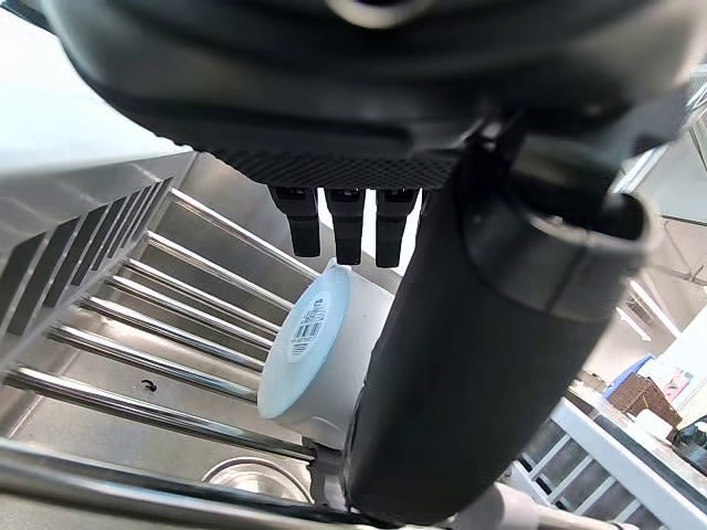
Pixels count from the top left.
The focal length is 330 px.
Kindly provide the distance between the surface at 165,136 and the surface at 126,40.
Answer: About 0.016 m.
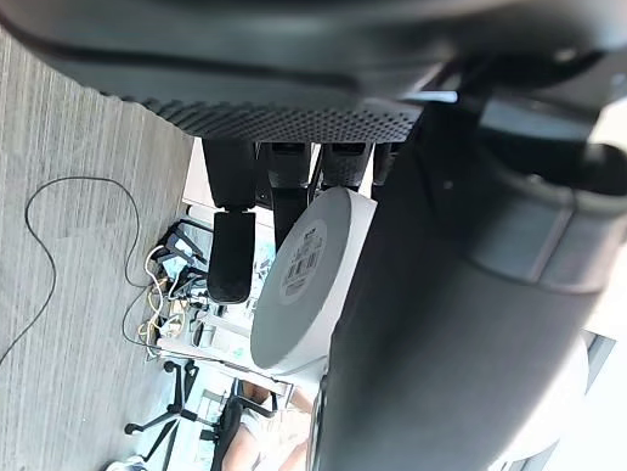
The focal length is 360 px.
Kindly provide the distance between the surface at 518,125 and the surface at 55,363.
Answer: About 1.454 m.
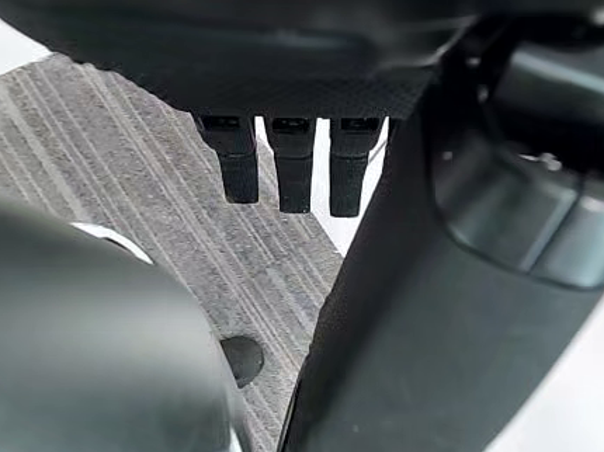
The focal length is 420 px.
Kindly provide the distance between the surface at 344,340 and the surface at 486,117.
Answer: About 0.029 m.
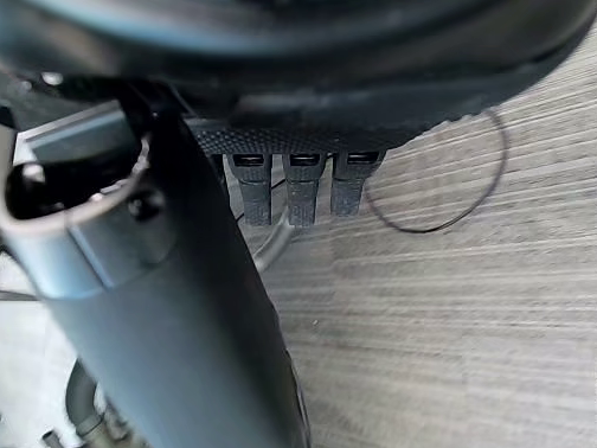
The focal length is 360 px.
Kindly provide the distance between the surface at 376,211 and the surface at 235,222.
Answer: About 0.658 m.
